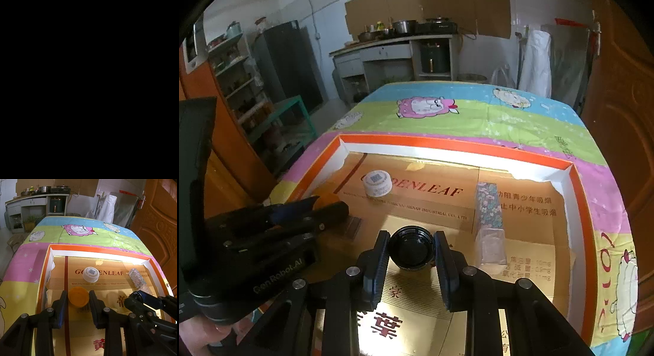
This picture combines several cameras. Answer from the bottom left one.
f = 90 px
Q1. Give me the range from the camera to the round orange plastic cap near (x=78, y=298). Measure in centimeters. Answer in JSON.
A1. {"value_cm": 11.6}

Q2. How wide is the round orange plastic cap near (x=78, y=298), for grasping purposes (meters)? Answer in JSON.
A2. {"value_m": 0.028}

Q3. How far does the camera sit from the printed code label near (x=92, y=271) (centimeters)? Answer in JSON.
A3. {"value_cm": 16.0}

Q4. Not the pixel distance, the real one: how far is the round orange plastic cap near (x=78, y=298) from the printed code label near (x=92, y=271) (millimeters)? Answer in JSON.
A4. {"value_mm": 62}

